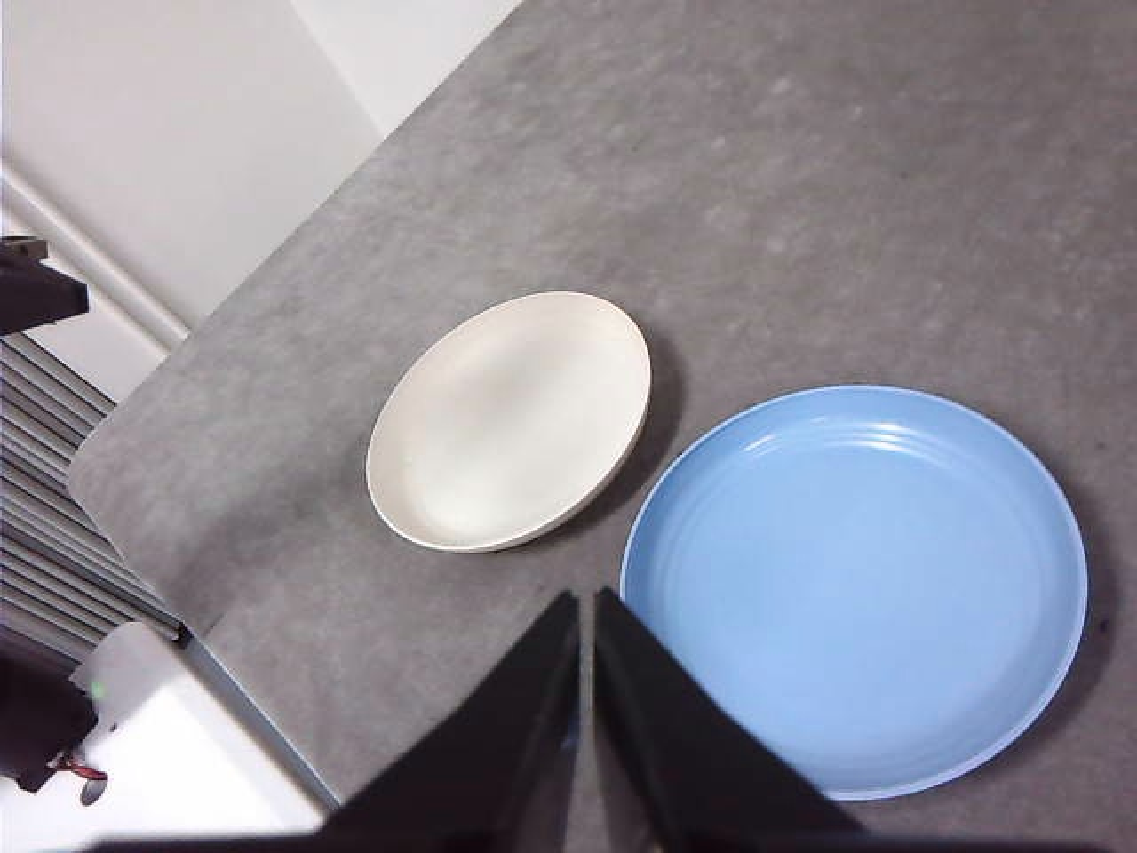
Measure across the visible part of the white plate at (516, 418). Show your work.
Actual size ~ 19.6 cm
Opposite edges: (400, 533), (623, 311)
Size in the image = sqrt((623 - 400)**2 + (533 - 311)**2) = 315 px
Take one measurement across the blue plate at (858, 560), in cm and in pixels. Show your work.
Actual size ~ 19.1 cm
Opposite edges: (721, 425), (1024, 728)
Size in the image = sqrt((1024 - 721)**2 + (728 - 425)**2) = 429 px
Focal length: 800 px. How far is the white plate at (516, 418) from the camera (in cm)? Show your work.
Depth = focal length * actual size / size in the image = 800 * 19.6 / 315 = 49.8 cm
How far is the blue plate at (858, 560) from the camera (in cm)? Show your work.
Depth = focal length * actual size / size in the image = 800 * 19.1 / 429 = 35.6 cm
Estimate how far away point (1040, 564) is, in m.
0.341
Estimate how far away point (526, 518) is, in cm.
46.2
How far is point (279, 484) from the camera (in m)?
0.588
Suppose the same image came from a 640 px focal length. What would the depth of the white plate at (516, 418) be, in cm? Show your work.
Depth = focal length * actual size / size in the image = 640 * 19.6 / 315 = 39.8 cm
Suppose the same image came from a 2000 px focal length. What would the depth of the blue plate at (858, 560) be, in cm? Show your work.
Depth = focal length * actual size / size in the image = 2000 * 19.1 / 429 = 89.0 cm
